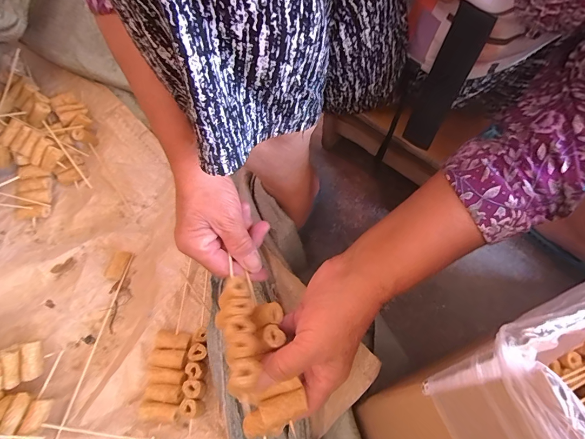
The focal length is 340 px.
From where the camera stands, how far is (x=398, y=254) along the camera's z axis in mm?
252

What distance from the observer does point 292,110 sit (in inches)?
9.56

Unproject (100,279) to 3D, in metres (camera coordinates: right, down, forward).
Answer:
(-0.257, 0.080, 0.453)

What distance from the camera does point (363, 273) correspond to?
25.3 centimetres

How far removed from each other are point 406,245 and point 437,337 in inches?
9.86

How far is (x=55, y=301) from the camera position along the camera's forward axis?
1.435 feet

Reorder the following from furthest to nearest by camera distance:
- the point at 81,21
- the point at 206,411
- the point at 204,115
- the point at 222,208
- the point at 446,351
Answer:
the point at 81,21, the point at 446,351, the point at 206,411, the point at 222,208, the point at 204,115

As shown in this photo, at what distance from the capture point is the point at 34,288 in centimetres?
44.4

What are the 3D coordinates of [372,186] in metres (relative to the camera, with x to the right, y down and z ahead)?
(0.131, -0.053, 0.554)

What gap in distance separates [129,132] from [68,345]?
1.048 feet

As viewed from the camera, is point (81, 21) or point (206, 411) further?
point (81, 21)

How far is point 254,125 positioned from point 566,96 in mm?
210

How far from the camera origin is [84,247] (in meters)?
0.472

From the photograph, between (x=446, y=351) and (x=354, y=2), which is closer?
(x=354, y=2)

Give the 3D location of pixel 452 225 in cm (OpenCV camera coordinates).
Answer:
(11.6, 0.4, 24.7)

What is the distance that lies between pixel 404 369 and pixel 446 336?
7.5 centimetres

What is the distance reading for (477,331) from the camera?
443 mm

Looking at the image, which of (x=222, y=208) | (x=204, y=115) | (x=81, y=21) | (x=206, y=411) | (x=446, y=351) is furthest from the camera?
(x=81, y=21)

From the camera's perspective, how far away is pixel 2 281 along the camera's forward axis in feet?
1.453

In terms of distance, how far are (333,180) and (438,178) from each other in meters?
0.294

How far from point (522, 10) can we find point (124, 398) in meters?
0.503

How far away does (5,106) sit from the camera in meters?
0.496

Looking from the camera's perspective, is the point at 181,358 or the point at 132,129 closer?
the point at 181,358
